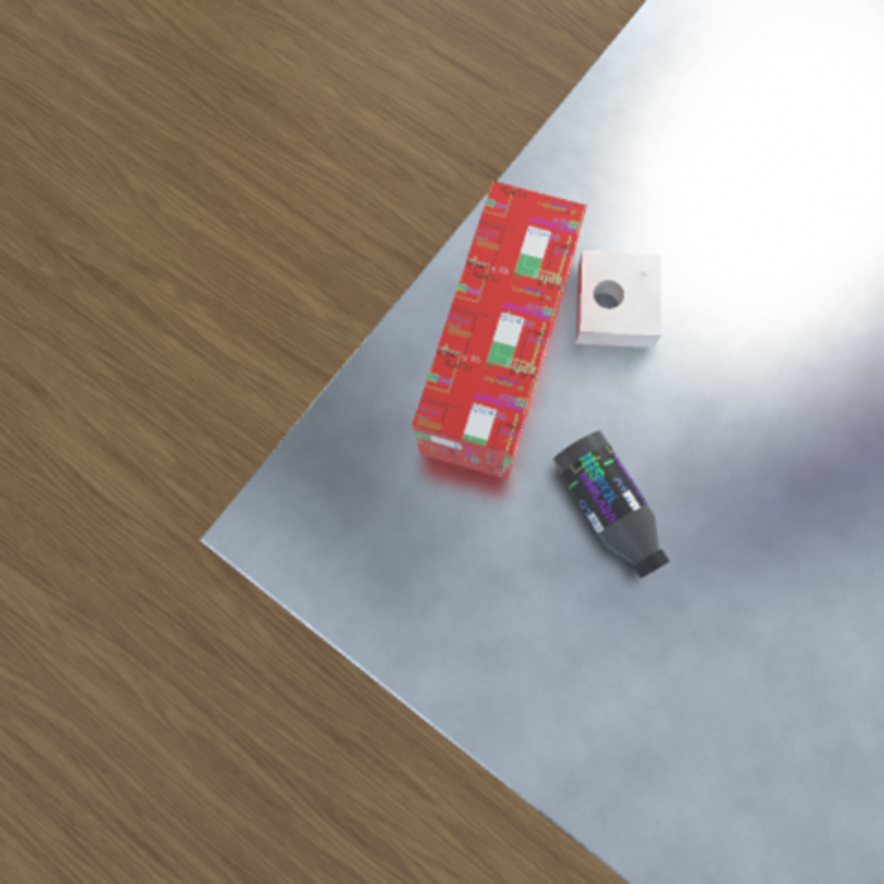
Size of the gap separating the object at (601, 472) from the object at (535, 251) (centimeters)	3
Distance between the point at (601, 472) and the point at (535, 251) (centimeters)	20
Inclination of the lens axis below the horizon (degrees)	75
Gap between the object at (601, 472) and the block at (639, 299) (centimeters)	9
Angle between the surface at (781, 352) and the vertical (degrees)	90
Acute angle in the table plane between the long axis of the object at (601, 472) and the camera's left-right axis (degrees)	61
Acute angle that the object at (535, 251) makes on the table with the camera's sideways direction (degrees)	73
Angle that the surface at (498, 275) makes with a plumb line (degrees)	90
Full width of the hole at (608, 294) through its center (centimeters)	3
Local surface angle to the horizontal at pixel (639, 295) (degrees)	0
